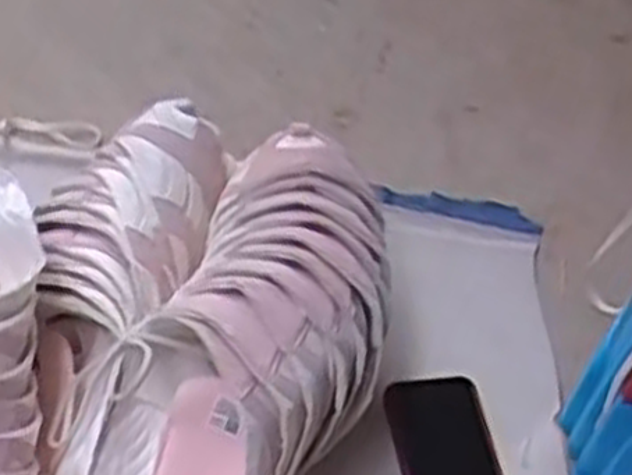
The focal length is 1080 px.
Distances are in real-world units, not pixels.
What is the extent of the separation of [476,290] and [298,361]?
0.37m

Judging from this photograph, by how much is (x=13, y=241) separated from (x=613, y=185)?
61.2cm

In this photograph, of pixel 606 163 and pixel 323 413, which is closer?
pixel 323 413

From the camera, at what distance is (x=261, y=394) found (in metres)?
0.75

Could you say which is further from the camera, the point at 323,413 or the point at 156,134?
the point at 156,134

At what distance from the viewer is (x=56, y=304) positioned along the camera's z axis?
2.726 feet

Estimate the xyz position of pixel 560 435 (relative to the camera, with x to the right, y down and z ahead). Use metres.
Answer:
(0.210, 0.170, 0.930)

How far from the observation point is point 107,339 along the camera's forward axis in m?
0.84

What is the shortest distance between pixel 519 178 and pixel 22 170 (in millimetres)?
518

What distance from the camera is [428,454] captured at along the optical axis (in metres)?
0.90

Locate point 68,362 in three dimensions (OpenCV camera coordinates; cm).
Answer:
(-19.3, 9.8, 84.1)

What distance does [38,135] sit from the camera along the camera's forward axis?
1.12 metres

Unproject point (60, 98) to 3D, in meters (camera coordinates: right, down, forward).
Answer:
(-0.272, -0.148, 1.155)

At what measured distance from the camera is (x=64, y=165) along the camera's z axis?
1083 millimetres

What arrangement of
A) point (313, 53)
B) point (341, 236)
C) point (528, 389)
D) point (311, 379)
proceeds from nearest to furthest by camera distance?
point (311, 379) → point (341, 236) → point (528, 389) → point (313, 53)

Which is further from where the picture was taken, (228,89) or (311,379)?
(228,89)

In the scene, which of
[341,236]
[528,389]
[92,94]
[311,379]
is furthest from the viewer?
[92,94]

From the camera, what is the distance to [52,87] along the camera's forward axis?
3.786 feet

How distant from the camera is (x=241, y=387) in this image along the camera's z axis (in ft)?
2.46

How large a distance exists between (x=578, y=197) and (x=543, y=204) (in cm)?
3.6

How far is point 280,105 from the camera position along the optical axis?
122.3 cm

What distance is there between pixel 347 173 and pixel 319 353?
0.20 m

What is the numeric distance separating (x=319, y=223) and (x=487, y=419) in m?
0.24
